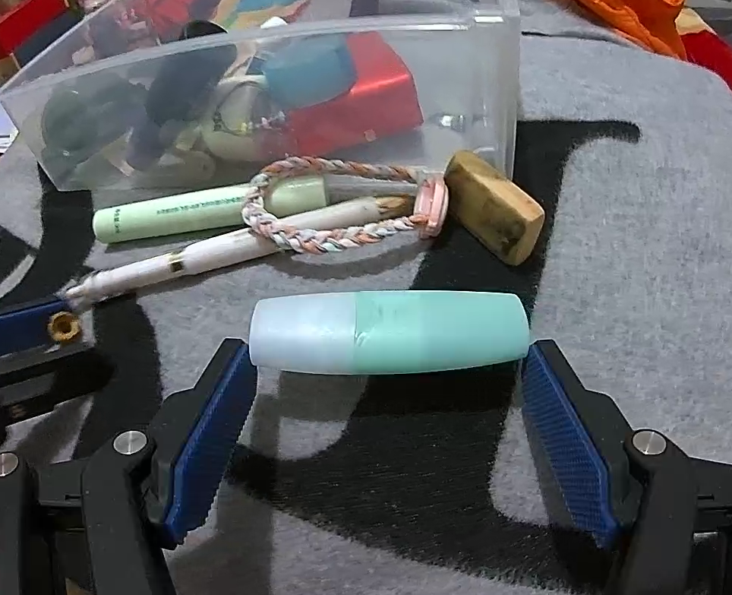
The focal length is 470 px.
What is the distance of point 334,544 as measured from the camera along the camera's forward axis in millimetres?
108

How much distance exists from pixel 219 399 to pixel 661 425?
4.65 inches

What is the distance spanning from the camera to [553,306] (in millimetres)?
145

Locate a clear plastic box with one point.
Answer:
(257, 31)

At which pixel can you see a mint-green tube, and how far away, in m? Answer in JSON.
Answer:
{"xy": [391, 331], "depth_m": 0.113}

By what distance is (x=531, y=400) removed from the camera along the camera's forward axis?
109mm

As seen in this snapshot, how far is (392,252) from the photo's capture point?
0.165m

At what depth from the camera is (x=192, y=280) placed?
0.557 ft

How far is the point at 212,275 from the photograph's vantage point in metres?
0.170

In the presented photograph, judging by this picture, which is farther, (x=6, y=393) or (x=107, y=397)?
(x=107, y=397)

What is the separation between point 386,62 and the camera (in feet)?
0.430

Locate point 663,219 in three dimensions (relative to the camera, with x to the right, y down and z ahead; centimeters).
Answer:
(11.3, -2.6, 15.2)

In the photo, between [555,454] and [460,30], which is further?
[460,30]

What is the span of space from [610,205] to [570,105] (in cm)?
6.3

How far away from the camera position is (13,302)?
0.177m

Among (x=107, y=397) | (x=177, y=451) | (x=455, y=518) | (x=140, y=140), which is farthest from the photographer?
(x=140, y=140)

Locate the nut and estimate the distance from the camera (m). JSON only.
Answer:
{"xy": [63, 326], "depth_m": 0.159}

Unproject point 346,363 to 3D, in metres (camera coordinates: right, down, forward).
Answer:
(-0.005, 0.016, 0.115)

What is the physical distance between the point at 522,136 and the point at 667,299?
0.097 meters

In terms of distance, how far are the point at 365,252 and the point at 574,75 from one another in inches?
5.85
